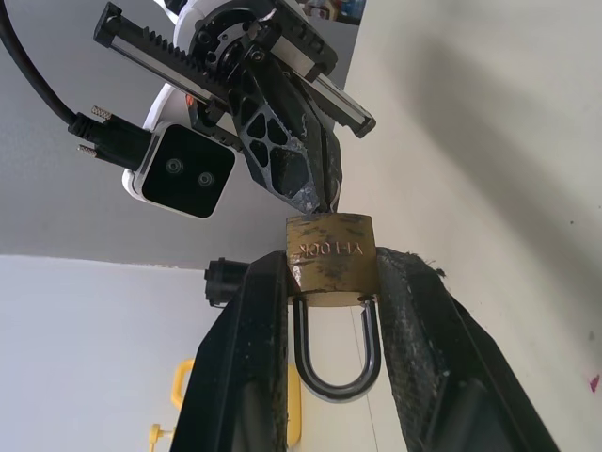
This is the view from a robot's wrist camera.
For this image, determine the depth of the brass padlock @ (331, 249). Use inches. 3.7 inches.
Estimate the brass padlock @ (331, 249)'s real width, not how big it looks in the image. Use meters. 0.021 meters.
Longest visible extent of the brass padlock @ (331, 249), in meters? 0.048 meters.
